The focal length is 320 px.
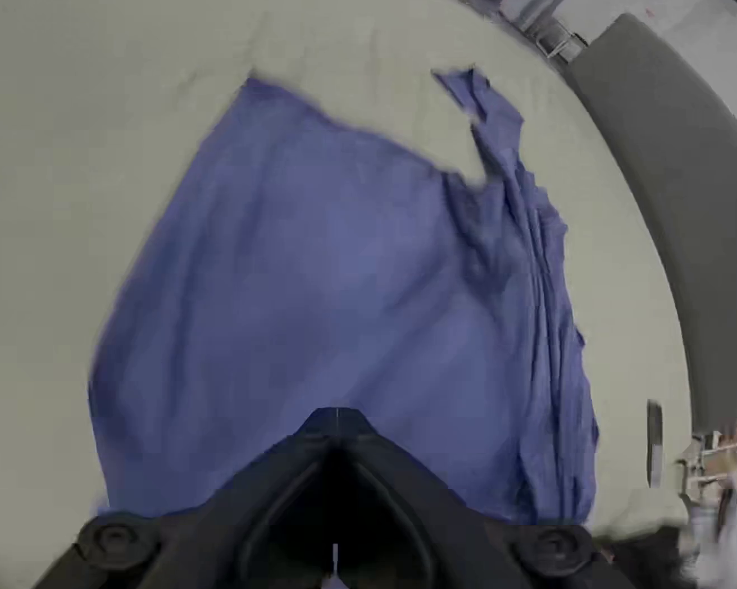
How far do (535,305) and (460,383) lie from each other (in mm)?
132

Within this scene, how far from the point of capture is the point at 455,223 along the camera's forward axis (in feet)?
0.973

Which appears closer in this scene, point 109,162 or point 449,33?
point 109,162

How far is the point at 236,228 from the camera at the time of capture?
7.75 inches

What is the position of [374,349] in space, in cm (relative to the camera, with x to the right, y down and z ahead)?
(0.5, 3.7, 21.5)

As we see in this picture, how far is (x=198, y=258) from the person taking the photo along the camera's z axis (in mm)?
180

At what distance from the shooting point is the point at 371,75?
1.092 feet

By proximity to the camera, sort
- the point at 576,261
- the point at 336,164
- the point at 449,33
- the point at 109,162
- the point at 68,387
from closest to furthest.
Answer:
1. the point at 68,387
2. the point at 109,162
3. the point at 336,164
4. the point at 576,261
5. the point at 449,33

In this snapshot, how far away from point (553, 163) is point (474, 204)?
319mm

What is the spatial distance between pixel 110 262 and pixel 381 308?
188 mm

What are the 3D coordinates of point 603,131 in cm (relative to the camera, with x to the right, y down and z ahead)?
(92.3, -60.2, 90.9)

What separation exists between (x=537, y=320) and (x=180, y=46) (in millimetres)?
472

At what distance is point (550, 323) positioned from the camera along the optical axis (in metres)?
0.308

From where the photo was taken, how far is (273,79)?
26.3cm

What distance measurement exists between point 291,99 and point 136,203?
176 millimetres

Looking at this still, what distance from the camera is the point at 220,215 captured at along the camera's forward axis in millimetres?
195

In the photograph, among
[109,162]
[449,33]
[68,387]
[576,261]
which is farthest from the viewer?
[449,33]

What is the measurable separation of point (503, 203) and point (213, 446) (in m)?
0.353

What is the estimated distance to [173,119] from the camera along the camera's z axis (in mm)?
202

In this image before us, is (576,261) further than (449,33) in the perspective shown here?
No

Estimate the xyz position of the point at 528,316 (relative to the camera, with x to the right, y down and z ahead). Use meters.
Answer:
(0.157, 0.023, 0.288)

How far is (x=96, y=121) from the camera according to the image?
0.557 ft

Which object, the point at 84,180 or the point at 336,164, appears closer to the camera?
the point at 84,180
